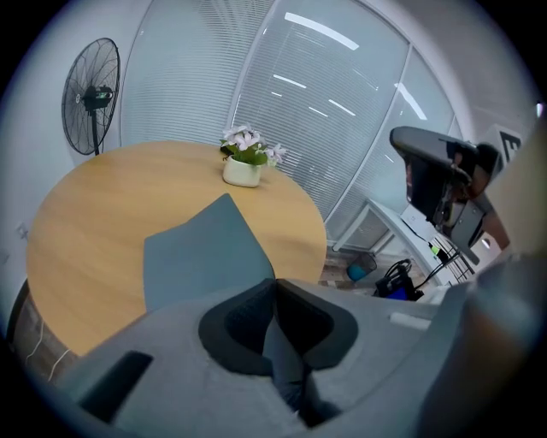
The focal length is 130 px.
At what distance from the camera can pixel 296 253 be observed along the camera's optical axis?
26.0cm

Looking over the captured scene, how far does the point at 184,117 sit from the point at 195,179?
30.76 inches

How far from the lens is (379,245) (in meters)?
1.58

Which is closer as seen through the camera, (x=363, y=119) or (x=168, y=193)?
(x=168, y=193)

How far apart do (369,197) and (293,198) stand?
1161 mm

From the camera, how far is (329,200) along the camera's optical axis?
1.17 metres

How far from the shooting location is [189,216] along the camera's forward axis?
0.776 feet

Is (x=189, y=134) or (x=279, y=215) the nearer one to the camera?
(x=279, y=215)

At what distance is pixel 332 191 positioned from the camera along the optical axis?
3.645 feet

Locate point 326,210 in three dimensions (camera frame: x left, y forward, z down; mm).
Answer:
(-532, 1230, -61)

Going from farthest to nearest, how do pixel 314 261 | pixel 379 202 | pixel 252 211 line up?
pixel 379 202
pixel 252 211
pixel 314 261

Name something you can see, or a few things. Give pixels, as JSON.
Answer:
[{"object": "standing fan", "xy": [92, 95]}, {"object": "grey cover", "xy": [201, 252]}]

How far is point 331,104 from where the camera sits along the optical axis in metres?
0.69

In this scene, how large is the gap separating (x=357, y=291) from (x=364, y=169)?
3.987 ft

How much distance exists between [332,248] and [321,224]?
134.1 cm

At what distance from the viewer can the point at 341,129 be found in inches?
31.27

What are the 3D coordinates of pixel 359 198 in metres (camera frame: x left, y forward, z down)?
(-0.874, 1.153, -0.183)

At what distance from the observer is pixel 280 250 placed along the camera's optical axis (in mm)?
253
